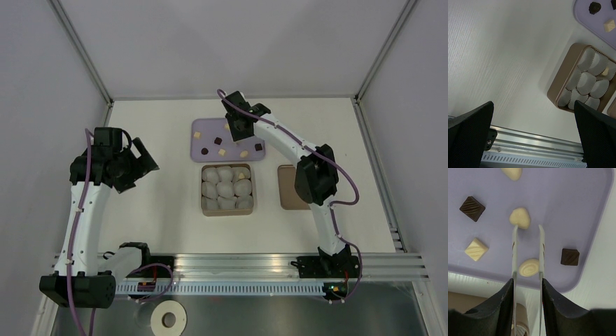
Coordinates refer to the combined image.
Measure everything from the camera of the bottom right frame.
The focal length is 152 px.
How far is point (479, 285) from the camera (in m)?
0.257
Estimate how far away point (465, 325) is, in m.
0.043
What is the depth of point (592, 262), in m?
0.265
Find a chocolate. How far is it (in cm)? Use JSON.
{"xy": [476, 249], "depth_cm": 22.5}
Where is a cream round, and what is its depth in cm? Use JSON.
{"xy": [528, 268], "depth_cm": 24.4}
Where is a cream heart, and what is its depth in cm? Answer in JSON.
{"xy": [520, 218], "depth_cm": 22.0}
